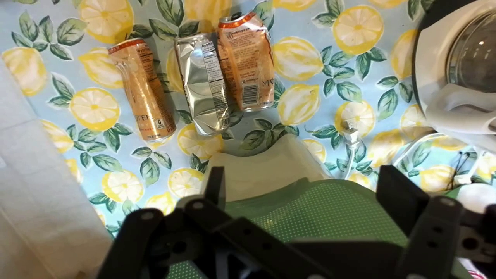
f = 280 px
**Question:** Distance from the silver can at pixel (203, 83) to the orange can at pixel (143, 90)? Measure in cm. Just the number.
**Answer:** 9.0

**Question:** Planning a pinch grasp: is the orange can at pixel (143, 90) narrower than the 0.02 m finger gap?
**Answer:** No.

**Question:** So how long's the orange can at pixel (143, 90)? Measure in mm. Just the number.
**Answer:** 152

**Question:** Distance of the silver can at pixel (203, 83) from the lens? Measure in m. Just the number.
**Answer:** 0.437

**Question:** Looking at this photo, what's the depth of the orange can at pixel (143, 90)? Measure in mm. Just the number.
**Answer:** 426

